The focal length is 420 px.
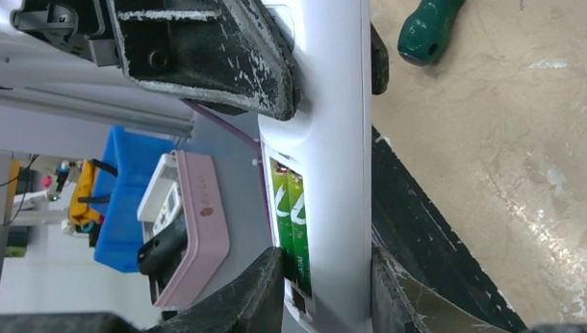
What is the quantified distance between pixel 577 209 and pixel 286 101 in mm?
198

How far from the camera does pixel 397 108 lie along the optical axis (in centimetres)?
34.2

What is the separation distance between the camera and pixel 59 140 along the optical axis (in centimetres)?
86.3

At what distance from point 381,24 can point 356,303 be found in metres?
0.302

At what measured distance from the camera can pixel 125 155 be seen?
73.0 centimetres

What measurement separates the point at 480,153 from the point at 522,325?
111 mm

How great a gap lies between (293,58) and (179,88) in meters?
0.053

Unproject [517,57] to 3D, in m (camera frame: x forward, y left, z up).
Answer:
(0.257, -0.144, 0.070)

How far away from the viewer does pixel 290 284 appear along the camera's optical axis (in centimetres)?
14.5

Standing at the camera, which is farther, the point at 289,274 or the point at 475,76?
the point at 475,76

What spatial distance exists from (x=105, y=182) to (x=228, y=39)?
81.7 cm

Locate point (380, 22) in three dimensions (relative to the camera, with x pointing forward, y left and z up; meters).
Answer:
(0.374, -0.079, 0.129)

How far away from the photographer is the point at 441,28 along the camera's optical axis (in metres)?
0.292

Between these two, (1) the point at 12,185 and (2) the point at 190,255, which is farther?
(1) the point at 12,185

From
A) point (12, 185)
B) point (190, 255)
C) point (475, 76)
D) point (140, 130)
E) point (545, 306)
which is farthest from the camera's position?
point (12, 185)

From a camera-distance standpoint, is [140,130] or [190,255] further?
[140,130]

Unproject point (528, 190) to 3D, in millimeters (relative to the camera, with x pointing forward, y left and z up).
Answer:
(239, -142, -14)

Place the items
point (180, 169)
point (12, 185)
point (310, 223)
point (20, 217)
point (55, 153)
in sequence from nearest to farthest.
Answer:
point (310, 223) < point (180, 169) < point (55, 153) < point (12, 185) < point (20, 217)

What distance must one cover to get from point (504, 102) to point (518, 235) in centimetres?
8.6

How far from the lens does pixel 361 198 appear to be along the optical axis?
119 millimetres

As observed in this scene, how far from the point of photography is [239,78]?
116mm

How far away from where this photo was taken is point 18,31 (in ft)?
0.956

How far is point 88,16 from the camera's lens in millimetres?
255
